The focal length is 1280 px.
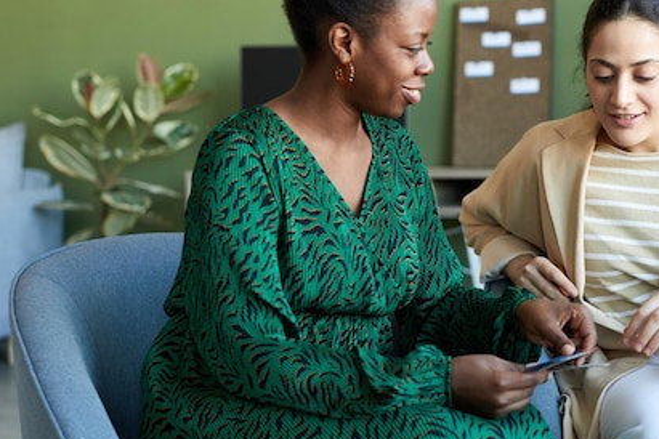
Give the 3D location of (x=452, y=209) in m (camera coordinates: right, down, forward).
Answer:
(0.49, -0.04, 5.07)

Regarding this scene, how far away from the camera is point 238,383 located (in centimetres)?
171

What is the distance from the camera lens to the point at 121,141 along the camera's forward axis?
19.9 feet

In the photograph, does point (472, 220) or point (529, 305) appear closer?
point (529, 305)

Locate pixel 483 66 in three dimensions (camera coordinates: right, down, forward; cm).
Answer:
(64, -63, 525)

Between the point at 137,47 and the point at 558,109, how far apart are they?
6.64 ft

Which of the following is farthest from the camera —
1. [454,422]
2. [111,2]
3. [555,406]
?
[111,2]

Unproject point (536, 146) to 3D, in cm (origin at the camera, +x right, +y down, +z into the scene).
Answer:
(35, -12, 214)

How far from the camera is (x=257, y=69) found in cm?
542

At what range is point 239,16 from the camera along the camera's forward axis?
5769 millimetres

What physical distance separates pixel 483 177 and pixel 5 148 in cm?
203

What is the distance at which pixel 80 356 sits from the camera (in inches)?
71.4

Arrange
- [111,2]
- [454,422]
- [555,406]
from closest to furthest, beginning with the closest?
1. [454,422]
2. [555,406]
3. [111,2]

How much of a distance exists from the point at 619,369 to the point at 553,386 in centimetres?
12

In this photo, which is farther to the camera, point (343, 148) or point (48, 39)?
point (48, 39)

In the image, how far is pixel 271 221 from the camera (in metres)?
1.74

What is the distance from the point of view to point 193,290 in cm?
175

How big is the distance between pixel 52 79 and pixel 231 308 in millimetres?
4731

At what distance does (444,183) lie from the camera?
5254 millimetres

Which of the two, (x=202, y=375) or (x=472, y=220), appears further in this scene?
(x=472, y=220)

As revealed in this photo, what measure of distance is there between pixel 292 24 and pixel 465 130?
343 cm

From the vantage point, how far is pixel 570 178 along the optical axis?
205 cm

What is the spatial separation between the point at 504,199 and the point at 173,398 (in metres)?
0.71
